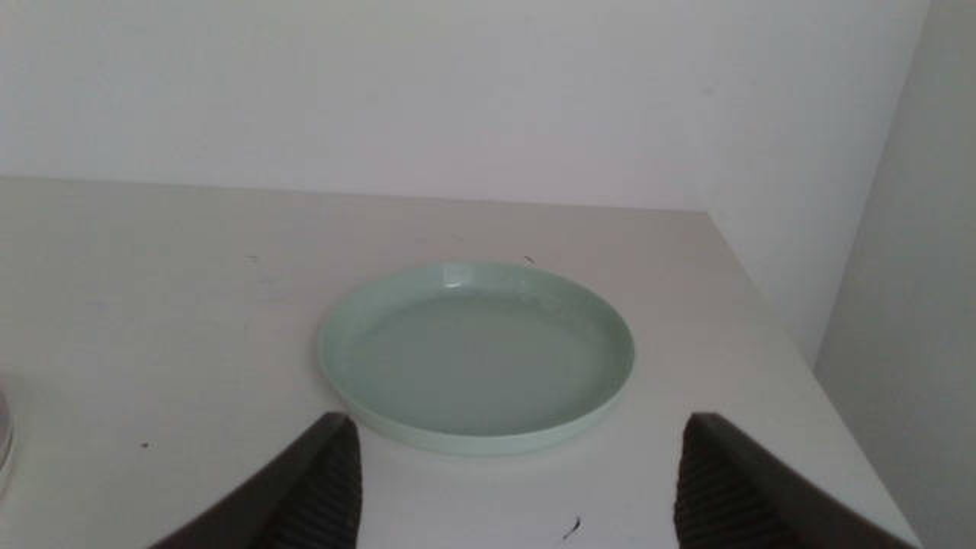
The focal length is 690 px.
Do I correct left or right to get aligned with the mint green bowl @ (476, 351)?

left

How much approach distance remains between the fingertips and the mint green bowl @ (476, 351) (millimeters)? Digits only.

285

